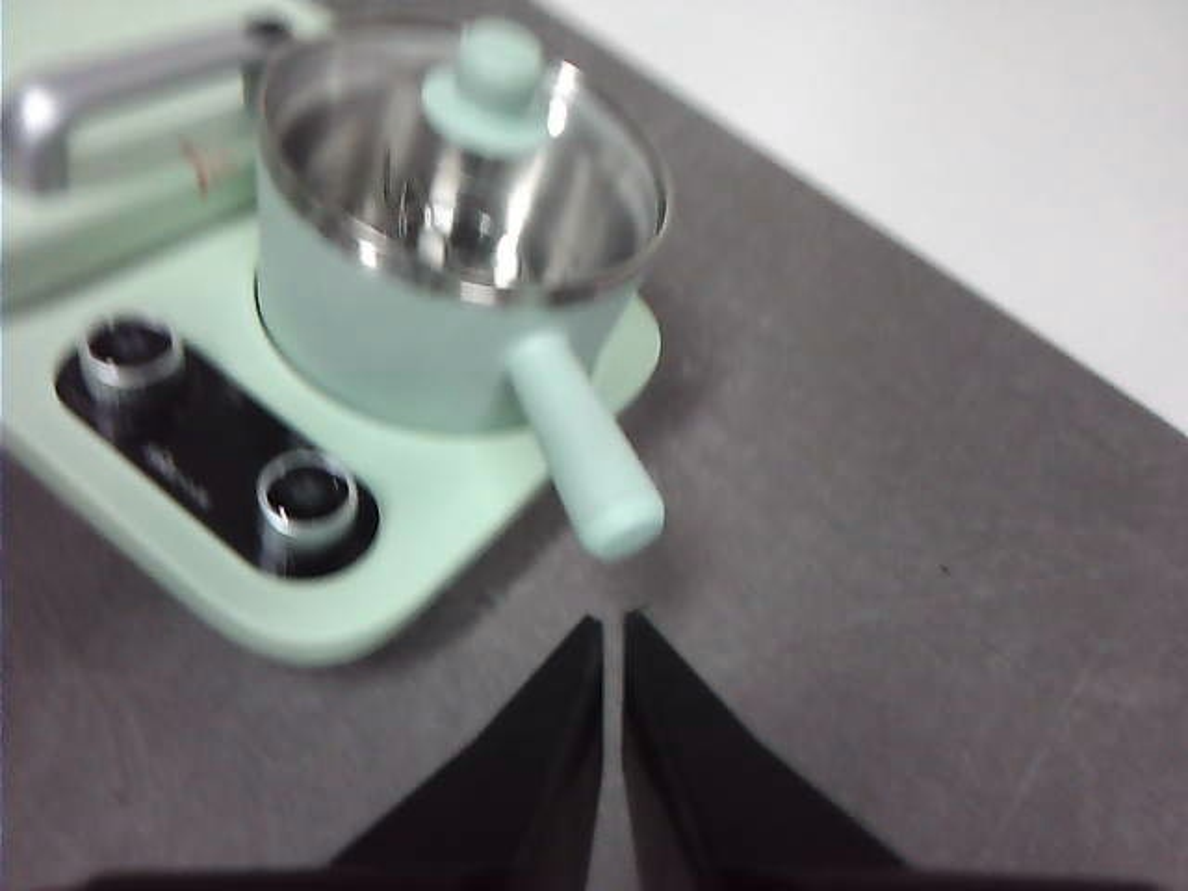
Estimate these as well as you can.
The depth of the steamer handle seen at x=585, y=446 is 28.8 cm.
Measured across, the steamer handle seen at x=585, y=446 comes to 2.8 cm.
The estimated length of the steamer handle seen at x=585, y=446 is 8.8 cm.
